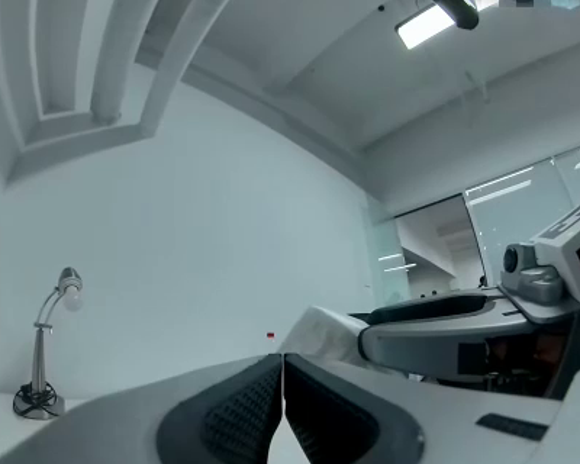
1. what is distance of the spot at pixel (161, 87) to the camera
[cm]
roughly 70.3 centimeters
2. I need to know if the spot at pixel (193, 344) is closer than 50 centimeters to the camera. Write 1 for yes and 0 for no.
0
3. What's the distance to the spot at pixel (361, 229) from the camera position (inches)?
roughly 80.5 inches
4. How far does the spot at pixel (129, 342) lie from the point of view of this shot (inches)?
roughly 24.0 inches
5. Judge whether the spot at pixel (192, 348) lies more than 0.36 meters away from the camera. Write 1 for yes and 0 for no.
1
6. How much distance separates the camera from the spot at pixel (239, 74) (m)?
roughly 1.739 meters
